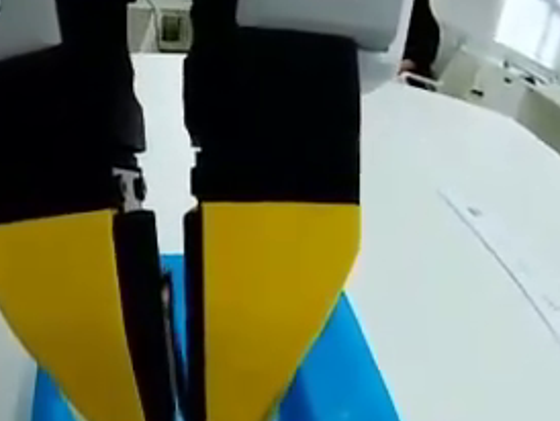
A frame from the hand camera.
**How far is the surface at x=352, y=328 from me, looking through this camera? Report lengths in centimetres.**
16 cm or so.

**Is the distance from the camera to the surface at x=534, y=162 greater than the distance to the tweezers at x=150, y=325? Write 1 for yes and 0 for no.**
1

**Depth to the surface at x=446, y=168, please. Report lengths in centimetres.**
Approximately 50 cm.

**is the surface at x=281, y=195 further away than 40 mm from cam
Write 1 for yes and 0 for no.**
1

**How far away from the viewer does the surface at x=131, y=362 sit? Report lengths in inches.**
Somewhere near 2 in.

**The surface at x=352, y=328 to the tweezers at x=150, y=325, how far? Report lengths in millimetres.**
Looks like 118 mm.

